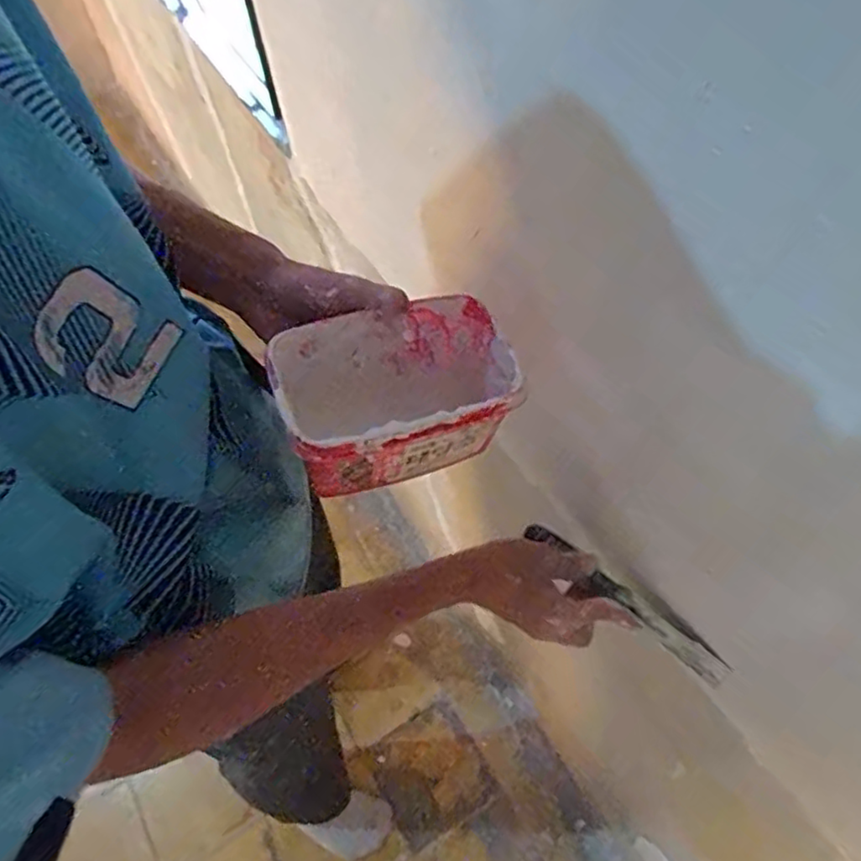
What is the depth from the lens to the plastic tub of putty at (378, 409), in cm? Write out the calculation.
Edge pixels: (284, 423), (514, 352)
True size across the line of sight ≈ 16.5 cm
Apparent size = √((514 - 284)² + (423 - 352)²) = 241 px
Focal length ≈ 650 px
Distance = focal length × true size / apparent size = 650 × 16.5 / 241 = 44.5 cm
